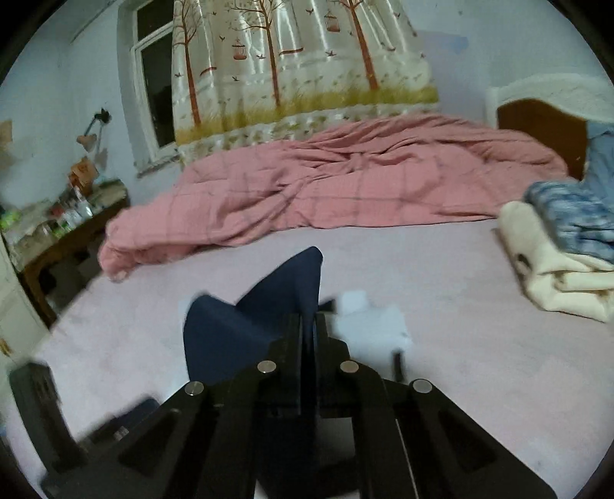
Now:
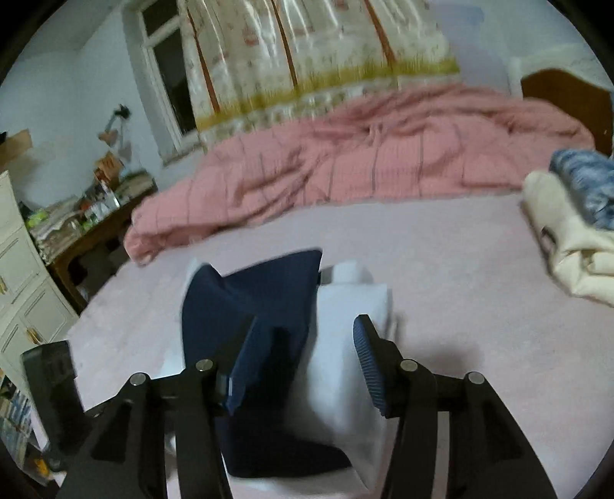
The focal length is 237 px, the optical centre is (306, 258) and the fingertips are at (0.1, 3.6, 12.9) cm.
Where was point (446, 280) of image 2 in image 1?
[430, 302]
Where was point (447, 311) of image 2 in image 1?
[435, 329]
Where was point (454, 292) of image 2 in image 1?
[439, 312]
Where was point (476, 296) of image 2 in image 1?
[458, 315]
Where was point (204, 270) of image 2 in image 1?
[204, 296]
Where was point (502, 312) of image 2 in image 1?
[483, 328]
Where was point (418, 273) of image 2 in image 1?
[406, 297]
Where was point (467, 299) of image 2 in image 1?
[451, 318]
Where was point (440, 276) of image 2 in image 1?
[425, 299]
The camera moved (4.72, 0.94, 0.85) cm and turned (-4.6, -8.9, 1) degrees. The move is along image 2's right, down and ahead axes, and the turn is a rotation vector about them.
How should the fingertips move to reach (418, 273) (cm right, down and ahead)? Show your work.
Match in image 1: (406, 297)
Lens distortion: small
With the camera's turn undone = (406, 297) rotated by (4.6, 8.9, -1) degrees = (452, 278)
Disparity in x = 452 - 418 = 34 px
Pixels from centre = 452 - 306 = 146 px
Depth = (focal length * move right - pixels from centre * move ahead) / disparity = (237 * 4.72 - 146 * 0.85) / 34 = (1118.64 - 124.1) / 34 = 994.54 / 34 = 29.3 cm
Right of the camera ≈ 15.1 cm
Down from the camera ≈ 2.0 cm
From the fingertips = (right, down, depth) - fingertips = (15.1, 2.0, 29.3) - (0.1, 3.6, 12.9) = (15.0, -1.6, 16.4) cm
Between the fingers? no
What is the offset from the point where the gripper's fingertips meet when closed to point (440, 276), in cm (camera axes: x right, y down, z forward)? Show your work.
Match in image 1: (425, 299)
Lens distortion: large, but it has little effect on this depth
With the camera's turn undone = (425, 299) rotated by (4.6, 8.9, -1) degrees = (474, 280)
Disparity in x = 474 - 440 = 34 px
Pixels from centre = 474 - 306 = 168 px
Depth = (focal length * move right - pixels from centre * move ahead) / disparity = (237 * 4.72 - 168 * 0.85) / 34 = (1118.64 - 142.8) / 34 = 975.84 / 34 = 28.7 cm
Right of the camera ≈ 18.4 cm
Down from the camera ≈ 2.5 cm
From the fingertips = (right, down, depth) - fingertips = (18.4, 2.5, 28.7) - (0.1, 3.6, 12.9) = (18.3, -1.1, 15.8) cm
Between the fingers? no
